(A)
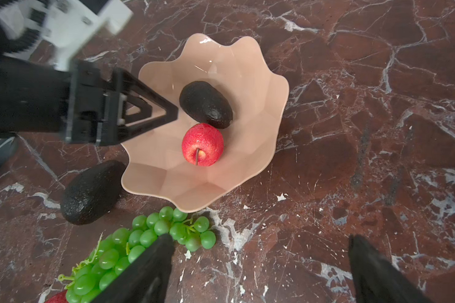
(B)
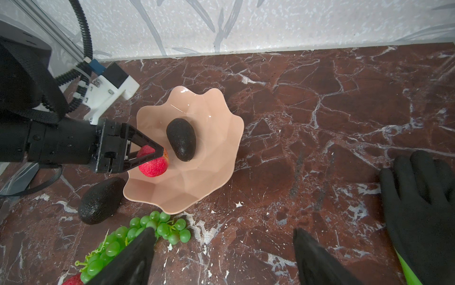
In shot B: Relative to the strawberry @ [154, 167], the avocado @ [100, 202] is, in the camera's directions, 10.8 cm to the left, 6.3 cm down and 1.4 cm forward.
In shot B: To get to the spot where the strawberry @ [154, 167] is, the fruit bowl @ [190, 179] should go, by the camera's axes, 5.9 cm to the left, 2.7 cm up and 3.2 cm back.
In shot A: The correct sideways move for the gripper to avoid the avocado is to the right.
